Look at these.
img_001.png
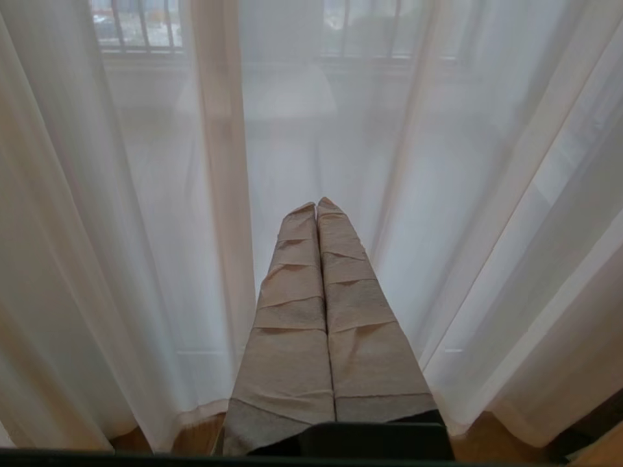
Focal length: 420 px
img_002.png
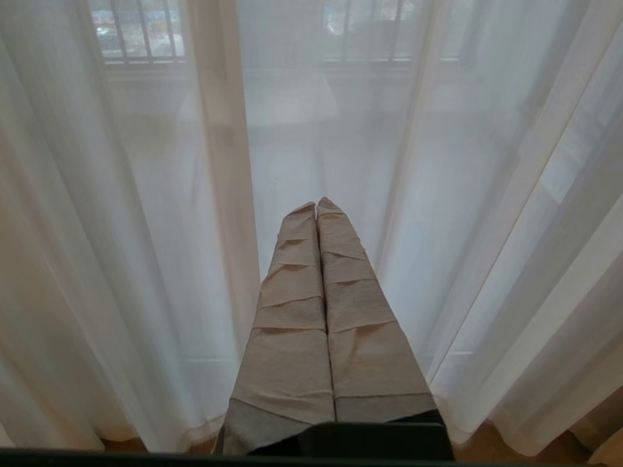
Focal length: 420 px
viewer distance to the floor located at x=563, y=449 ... 104.1 cm.
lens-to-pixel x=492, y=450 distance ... 104.9 cm.
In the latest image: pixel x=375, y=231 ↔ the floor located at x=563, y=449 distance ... 84.6 cm.
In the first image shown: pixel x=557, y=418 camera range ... 92.8 cm.
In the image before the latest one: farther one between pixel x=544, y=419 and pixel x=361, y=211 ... Pixel x=544, y=419.
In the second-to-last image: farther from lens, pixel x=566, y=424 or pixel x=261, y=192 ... Pixel x=566, y=424.
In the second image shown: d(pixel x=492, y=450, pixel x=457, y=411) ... 16.5 cm.
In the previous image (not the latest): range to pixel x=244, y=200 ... 55.2 cm.
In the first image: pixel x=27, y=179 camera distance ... 48.0 cm.
